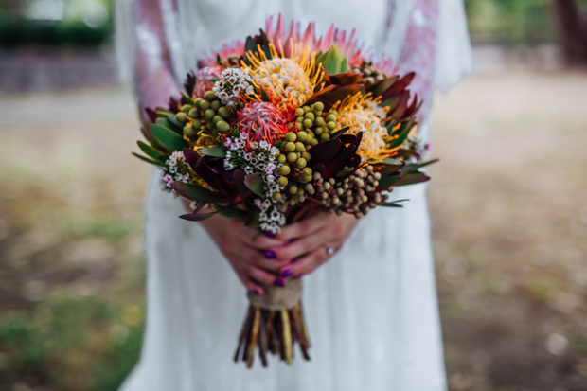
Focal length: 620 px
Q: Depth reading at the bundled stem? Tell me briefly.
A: It's 0.858 m away.
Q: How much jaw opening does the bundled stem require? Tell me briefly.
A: 0.082 m or so.
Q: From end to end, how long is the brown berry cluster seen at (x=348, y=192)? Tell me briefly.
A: Somewhere around 0.087 m.
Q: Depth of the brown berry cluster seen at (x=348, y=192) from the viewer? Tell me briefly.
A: The depth is 0.692 m.
